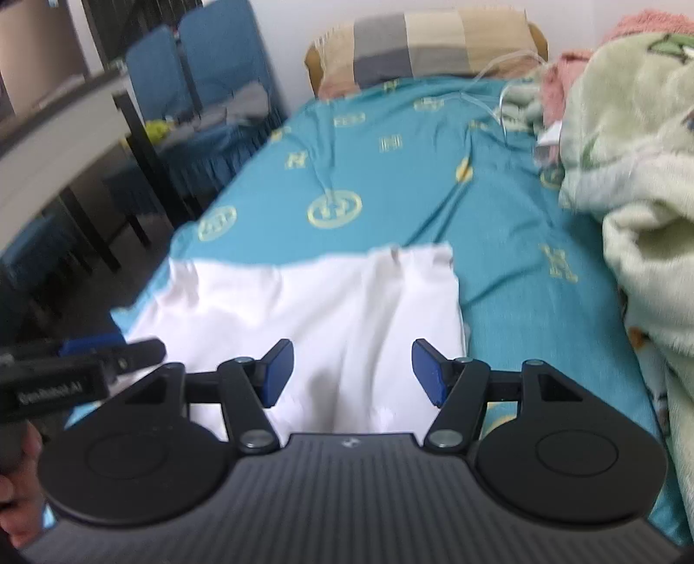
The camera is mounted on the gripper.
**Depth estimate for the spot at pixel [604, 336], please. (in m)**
0.228 m

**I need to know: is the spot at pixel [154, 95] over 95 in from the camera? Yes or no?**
no

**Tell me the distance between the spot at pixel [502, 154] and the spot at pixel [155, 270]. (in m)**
1.331 m

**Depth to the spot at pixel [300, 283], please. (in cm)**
29.3 cm

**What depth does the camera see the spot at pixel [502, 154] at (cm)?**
45.9 cm

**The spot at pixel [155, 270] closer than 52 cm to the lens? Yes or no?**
no

